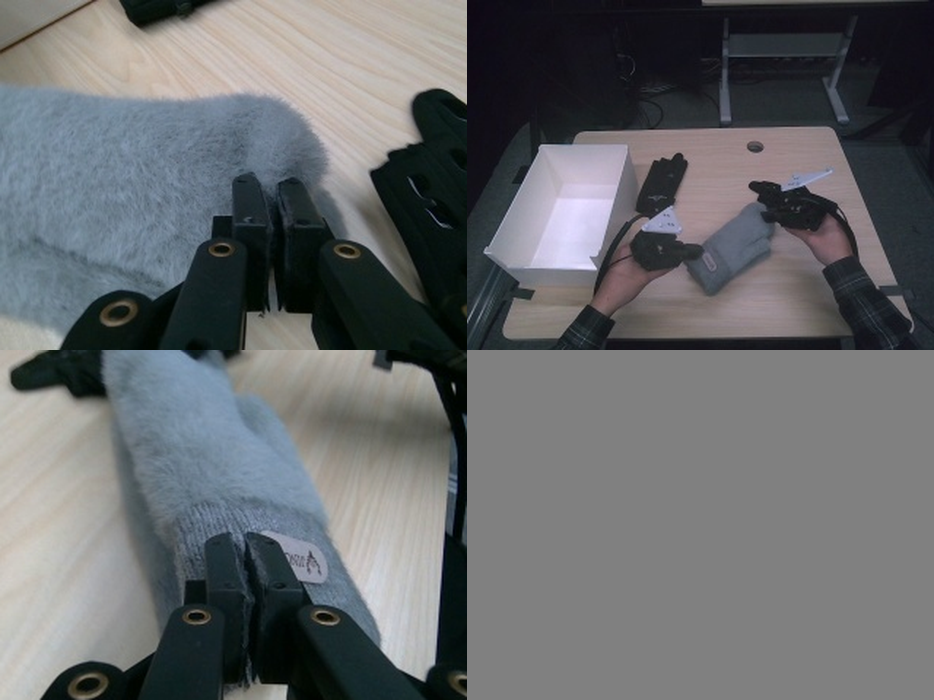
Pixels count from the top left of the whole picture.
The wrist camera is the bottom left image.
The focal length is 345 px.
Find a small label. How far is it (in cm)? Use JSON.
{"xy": [301, 559], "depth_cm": 13.7}
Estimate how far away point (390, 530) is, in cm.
25.8
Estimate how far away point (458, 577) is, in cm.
34.6
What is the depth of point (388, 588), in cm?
23.1
